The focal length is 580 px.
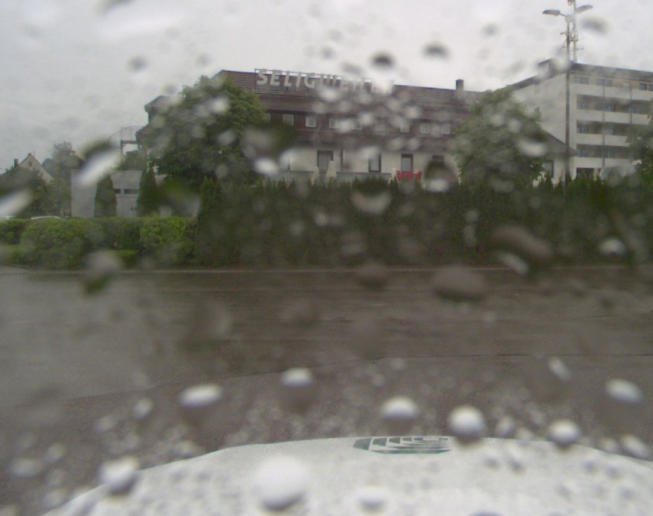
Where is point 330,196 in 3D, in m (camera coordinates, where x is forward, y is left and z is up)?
(19.76, -0.21, 2.08)

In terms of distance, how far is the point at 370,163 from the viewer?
45.7 metres

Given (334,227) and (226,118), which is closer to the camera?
(334,227)

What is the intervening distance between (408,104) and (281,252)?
30.4 meters

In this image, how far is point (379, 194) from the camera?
19719 millimetres

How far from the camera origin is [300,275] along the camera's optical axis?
20.0 m

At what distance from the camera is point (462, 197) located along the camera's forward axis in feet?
63.5

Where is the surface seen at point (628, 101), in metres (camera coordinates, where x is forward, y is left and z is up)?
(66.92, -37.48, 19.20)

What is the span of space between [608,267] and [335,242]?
8.97 meters

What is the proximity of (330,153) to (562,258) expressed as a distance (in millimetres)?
25375

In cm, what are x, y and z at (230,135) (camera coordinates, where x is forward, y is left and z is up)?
(2367, 376, 491)

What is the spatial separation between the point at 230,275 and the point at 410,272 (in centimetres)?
613

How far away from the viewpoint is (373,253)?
19725 millimetres

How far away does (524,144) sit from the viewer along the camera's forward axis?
67.1 ft

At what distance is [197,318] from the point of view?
9935 millimetres

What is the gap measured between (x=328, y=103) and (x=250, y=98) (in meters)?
20.1

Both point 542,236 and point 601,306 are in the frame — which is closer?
point 601,306

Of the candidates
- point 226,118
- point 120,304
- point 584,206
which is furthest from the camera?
point 226,118

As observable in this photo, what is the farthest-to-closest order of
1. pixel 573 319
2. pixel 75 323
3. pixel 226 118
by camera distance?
pixel 226 118 → pixel 75 323 → pixel 573 319

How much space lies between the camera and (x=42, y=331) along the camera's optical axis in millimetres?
9057

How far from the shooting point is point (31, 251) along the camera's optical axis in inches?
822

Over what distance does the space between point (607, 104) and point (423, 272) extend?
196 ft

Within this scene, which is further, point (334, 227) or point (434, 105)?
point (434, 105)
